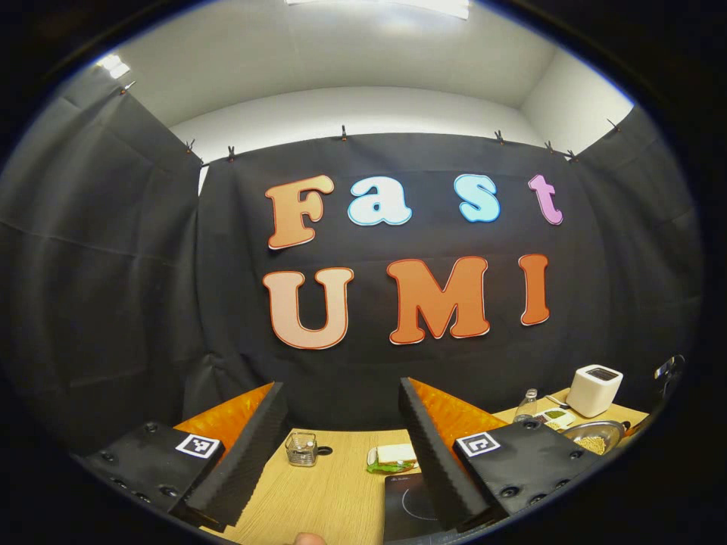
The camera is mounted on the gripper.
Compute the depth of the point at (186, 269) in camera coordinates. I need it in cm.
72.6 centimeters
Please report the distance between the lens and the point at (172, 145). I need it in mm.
629 millimeters
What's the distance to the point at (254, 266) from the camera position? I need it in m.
0.847 meters
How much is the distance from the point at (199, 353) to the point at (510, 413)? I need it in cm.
112.7 centimeters
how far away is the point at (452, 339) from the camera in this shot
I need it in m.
0.735 meters
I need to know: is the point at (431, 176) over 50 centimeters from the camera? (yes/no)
Yes
